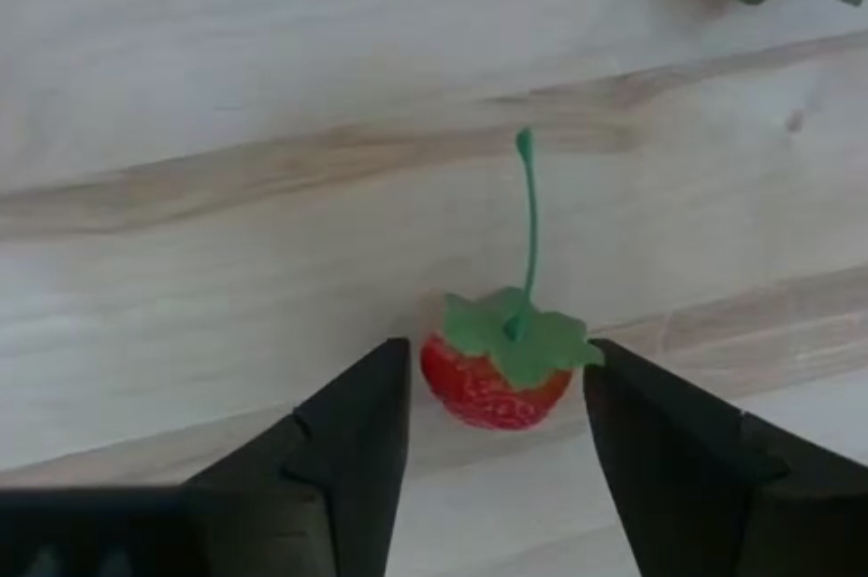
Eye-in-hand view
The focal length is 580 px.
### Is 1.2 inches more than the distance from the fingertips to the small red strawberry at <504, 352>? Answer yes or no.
yes

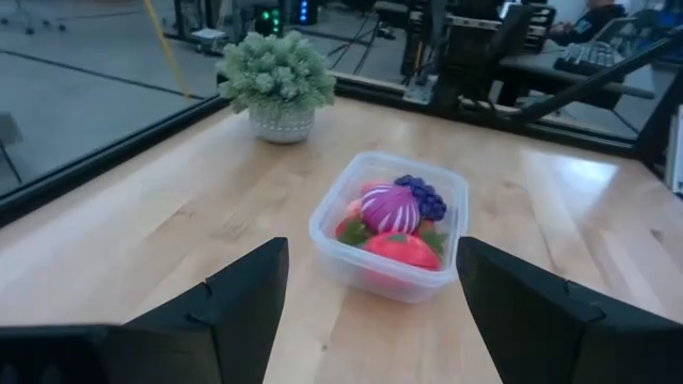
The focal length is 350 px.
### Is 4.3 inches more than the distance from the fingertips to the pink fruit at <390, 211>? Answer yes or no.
no

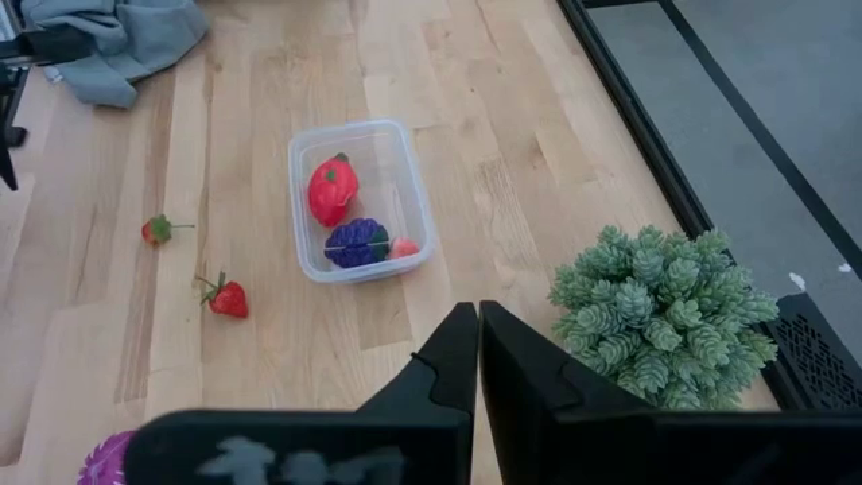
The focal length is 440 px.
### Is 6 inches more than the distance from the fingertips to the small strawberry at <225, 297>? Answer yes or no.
no

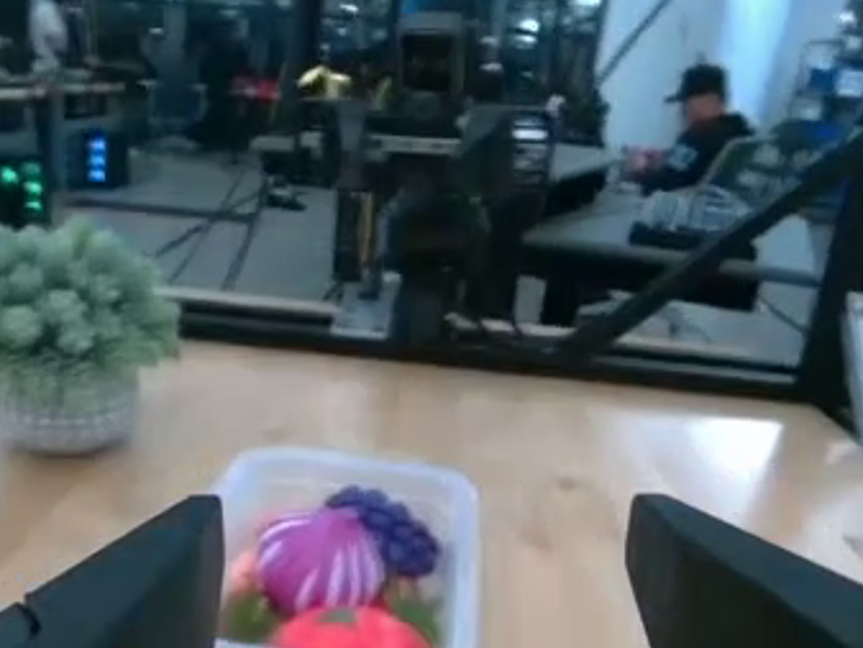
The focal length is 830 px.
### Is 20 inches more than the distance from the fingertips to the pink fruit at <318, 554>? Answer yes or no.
yes

